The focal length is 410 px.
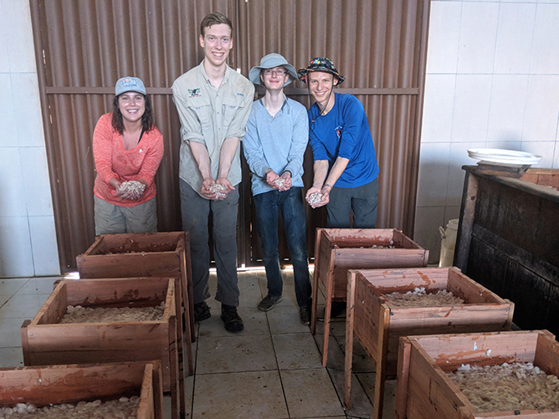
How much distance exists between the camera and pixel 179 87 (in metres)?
2.36

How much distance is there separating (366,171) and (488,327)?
1.35m

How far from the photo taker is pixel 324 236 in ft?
7.42

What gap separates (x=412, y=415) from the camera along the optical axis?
123 cm

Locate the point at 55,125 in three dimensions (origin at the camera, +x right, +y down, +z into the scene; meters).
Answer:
(-1.70, -0.63, 3.15)

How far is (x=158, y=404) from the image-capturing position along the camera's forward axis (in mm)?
1140

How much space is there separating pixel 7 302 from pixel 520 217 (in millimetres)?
3350

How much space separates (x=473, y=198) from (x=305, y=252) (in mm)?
1111

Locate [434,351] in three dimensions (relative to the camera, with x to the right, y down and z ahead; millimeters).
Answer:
(469, 430, 1242)

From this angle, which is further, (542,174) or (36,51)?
(36,51)

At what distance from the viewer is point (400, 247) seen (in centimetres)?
224

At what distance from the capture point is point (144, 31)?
305cm

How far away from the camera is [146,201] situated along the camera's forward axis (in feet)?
8.37

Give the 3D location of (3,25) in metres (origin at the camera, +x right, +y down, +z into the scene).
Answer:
(-1.97, -1.31, 2.98)

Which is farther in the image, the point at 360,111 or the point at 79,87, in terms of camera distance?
the point at 79,87

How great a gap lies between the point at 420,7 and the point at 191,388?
10.2ft

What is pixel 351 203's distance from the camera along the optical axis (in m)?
2.70

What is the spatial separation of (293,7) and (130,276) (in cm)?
233

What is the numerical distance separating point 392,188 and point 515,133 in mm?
1151

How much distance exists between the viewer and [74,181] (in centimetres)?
325

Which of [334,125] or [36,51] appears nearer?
[334,125]
